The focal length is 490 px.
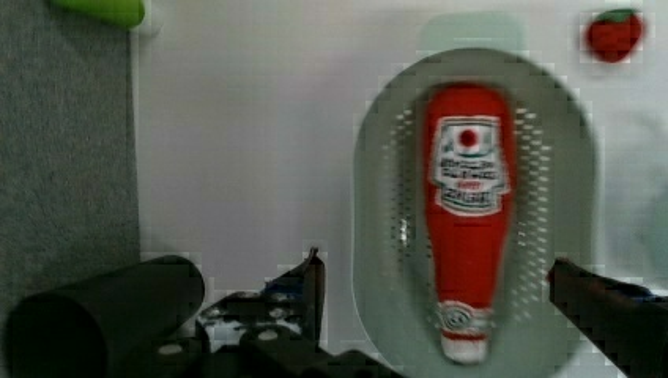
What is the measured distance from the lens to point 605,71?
1.298 ft

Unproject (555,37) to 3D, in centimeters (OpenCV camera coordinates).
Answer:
(17.5, -12.0, 39.9)

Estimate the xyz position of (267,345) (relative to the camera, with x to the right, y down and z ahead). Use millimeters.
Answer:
(-15, 32, 98)

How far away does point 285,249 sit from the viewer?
1.339 ft

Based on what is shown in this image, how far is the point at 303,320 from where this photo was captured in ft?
0.370

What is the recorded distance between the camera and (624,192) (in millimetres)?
395

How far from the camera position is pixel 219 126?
406mm

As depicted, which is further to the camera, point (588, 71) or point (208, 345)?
point (588, 71)

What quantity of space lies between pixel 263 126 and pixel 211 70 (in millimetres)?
63

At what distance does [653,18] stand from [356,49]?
242 mm

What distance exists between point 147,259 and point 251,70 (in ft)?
0.581

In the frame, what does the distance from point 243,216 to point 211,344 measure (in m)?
0.308

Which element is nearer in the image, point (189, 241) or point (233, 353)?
point (233, 353)

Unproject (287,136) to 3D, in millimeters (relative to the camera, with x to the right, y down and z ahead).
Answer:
(-46, -41, 413)

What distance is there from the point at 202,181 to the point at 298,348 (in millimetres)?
326

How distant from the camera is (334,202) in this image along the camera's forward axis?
0.414 metres

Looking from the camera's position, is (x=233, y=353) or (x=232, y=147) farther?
(x=232, y=147)

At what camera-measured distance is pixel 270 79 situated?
16.21 inches

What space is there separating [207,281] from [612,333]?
0.325 m

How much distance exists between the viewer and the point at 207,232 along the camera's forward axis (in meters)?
0.402

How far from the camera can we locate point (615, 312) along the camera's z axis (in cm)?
13.3
